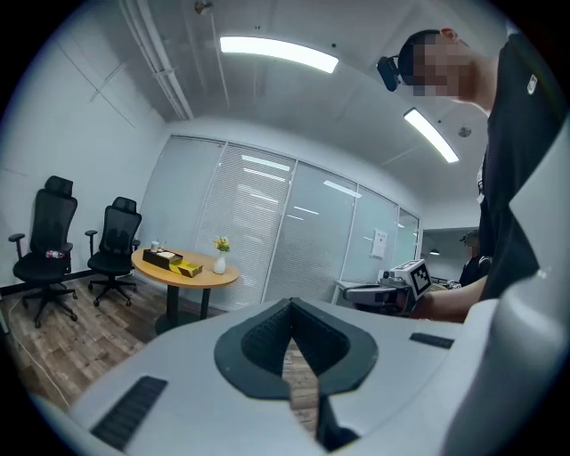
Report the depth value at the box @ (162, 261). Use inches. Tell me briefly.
In this image, the depth of the box @ (162, 261) is roughly 29.5 inches.
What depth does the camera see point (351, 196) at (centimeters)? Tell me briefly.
The estimated depth of point (351, 196) from the camera is 204.8 centimeters.
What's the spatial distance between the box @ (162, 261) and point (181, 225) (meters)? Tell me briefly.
A straight line from the box @ (162, 261) to point (181, 225) would be 1.051 meters long.
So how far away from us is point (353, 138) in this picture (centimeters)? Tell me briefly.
The distance between the lens and point (353, 138) is 210.2 centimeters.
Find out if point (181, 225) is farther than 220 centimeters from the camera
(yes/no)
No
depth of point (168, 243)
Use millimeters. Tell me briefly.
Relative to the camera, point (168, 243) sits at a depth of 1540 millimeters.
